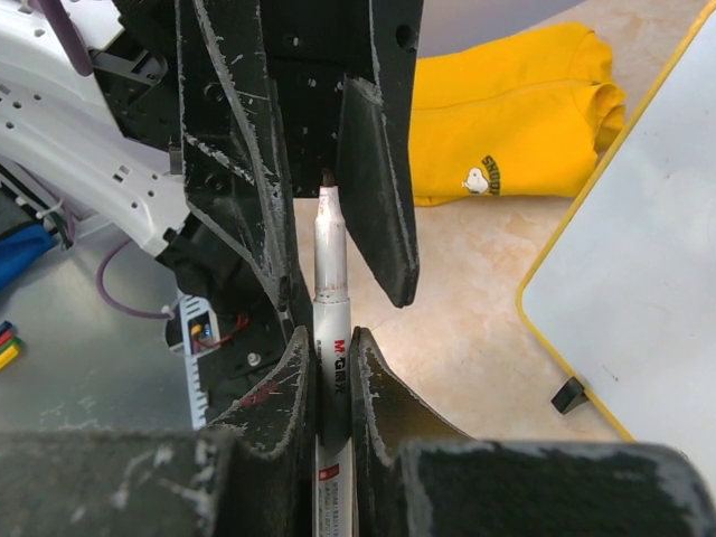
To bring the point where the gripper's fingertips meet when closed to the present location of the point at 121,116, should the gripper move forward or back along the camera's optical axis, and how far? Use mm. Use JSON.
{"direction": "forward", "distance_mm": 139}

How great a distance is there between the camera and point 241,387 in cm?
49.8

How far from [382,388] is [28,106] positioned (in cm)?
42.3

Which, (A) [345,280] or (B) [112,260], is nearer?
(A) [345,280]

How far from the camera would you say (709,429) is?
31.2cm

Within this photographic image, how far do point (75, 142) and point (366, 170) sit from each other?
14.30 inches

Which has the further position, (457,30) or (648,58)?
(457,30)

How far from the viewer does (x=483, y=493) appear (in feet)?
0.105

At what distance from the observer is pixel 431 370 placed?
0.463m

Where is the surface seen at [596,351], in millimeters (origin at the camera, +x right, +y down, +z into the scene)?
(185, 65, 375)

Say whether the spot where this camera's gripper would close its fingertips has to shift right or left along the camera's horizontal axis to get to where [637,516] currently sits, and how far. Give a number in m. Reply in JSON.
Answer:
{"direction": "right", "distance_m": 0.024}

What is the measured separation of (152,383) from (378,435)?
1.756ft

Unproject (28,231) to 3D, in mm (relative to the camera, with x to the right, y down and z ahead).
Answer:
(-494, -56, 714)

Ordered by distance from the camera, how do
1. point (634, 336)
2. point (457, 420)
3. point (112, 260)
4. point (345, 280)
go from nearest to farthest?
1. point (345, 280)
2. point (634, 336)
3. point (457, 420)
4. point (112, 260)

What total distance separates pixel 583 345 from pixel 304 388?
34.7cm

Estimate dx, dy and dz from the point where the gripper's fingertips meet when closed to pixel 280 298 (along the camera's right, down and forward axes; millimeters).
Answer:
(-13, -14, -31)

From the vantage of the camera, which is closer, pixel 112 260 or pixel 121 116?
pixel 121 116

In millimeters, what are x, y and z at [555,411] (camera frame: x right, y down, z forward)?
(168, 122, 411)

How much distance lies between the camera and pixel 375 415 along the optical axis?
0.085 m

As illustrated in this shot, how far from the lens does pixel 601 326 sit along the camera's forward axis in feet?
1.217

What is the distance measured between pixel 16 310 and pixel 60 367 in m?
0.164

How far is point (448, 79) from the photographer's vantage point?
0.634m

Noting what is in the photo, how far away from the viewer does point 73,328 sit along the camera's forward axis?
63.0 centimetres

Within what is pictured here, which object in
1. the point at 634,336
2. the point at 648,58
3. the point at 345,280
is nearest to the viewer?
the point at 345,280

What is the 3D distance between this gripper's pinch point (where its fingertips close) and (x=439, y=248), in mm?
407

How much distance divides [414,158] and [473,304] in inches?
7.66

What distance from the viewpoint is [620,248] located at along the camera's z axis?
352 mm
